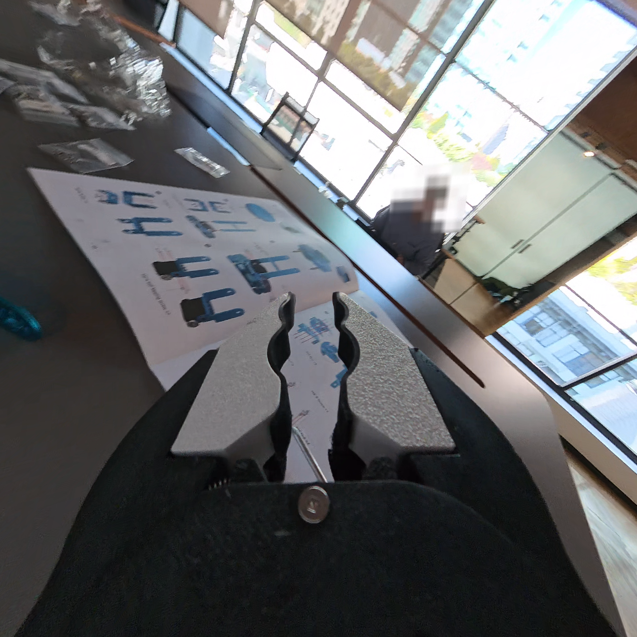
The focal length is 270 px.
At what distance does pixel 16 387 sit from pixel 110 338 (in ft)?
0.150

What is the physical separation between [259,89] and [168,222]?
178.83 inches

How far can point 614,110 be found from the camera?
1992mm

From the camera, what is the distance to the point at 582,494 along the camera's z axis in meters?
2.532

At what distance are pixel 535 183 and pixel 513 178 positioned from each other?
0.706 feet

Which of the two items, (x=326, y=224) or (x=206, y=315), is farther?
(x=326, y=224)

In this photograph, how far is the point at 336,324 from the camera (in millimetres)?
130

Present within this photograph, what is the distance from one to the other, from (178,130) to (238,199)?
16.8 cm

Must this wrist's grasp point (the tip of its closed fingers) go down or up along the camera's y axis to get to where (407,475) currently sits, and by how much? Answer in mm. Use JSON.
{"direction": "down", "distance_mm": 50}

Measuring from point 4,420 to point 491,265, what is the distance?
3.969m

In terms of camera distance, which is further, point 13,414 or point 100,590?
point 13,414

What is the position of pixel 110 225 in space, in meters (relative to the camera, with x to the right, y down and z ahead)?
(-0.170, -0.076, 0.218)

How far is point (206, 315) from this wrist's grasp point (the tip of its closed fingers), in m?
0.100

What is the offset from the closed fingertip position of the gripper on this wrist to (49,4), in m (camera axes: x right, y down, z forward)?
(-0.454, -0.518, 0.299)

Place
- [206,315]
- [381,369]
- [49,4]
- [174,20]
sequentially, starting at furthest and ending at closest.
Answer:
[174,20] > [49,4] > [206,315] > [381,369]

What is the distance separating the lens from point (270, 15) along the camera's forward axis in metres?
3.191

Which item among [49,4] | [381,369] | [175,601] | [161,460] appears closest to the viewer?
[175,601]

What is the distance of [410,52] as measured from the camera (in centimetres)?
269.5

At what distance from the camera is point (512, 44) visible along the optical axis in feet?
7.760

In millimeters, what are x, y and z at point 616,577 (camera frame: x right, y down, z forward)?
(2232, 1936, 2001)

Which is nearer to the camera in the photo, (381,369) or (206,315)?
(381,369)

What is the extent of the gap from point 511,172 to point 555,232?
0.878 m

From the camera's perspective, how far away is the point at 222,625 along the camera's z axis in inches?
1.48

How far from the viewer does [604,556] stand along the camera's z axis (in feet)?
6.825

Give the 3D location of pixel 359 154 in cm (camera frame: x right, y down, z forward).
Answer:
(50.8, -201.8, 328.8)

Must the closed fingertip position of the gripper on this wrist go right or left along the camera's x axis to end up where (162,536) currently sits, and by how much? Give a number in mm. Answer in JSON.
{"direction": "left", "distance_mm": 25}

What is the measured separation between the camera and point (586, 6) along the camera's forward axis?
2095 mm
